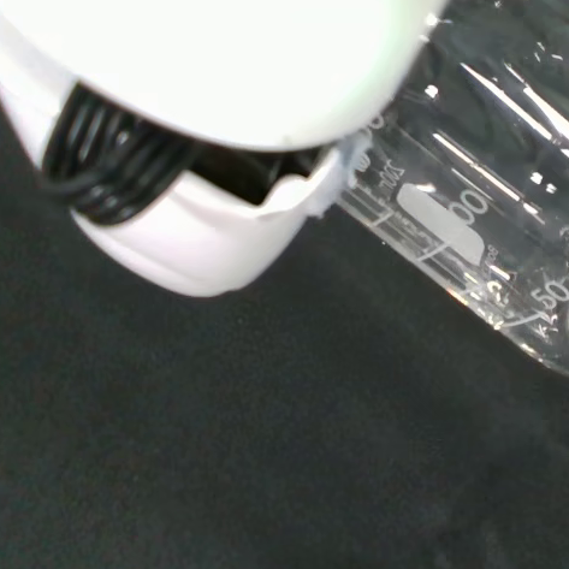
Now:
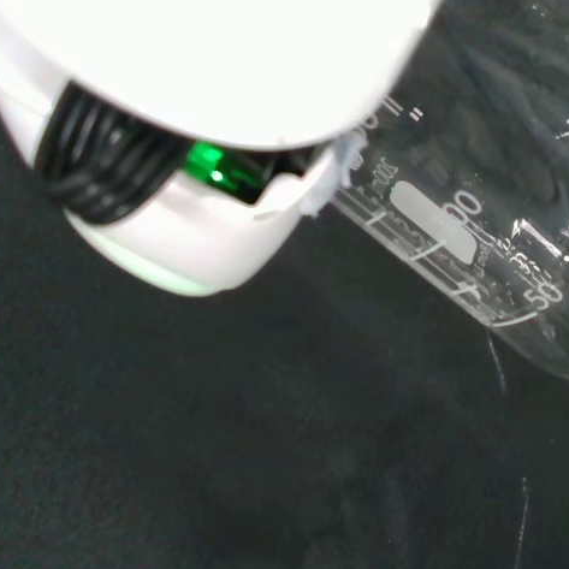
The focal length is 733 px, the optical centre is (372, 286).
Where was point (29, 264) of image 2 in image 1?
[109, 308]
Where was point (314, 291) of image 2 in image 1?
[390, 325]
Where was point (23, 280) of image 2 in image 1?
[104, 325]
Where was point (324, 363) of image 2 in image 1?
[405, 402]
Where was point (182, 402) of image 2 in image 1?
[259, 444]
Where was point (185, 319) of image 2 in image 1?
[259, 358]
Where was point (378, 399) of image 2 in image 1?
[468, 441]
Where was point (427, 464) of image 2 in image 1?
[531, 515]
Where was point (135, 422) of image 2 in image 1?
[213, 466]
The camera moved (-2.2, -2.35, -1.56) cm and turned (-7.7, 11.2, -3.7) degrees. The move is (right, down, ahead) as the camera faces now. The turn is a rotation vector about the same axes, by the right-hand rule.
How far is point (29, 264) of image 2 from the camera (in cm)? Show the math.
In image 1: (109, 308)
Lens distortion: small
With the camera's turn undone = (109, 308) rotated by (7.7, -11.2, 3.7) degrees = (-68, 182)
Disparity in x = -68 − 29 = -97 px
Pixels from centre = -68 − 372 = -440 px
Depth = (focal length × move right − pixels from centre × move ahead) ÷ disparity = (733 × (-2.2) − (-440) × (-1.56)) ÷ (-97) = (-1612.6 − 686.4) ÷ (-97) = -2299 ÷ (-97) = 23.7 cm
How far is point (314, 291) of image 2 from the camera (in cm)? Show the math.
In image 1: (390, 325)
Lens distortion: small
With the camera's turn undone = (390, 325) rotated by (7.7, -11.2, 3.7) degrees = (246, 222)
Disparity in y = 222 − 291 = -69 px
Pixels from centre = 222 − 286 = -64 px
Depth = (focal length × move down − pixels from centre × move ahead) ÷ disparity = (733 × (-2.35) − (-64) × (-1.56)) ÷ (-69) = (-1722.55 − 99.84) ÷ (-69) = -1822.39 ÷ (-69) = 26.4 cm
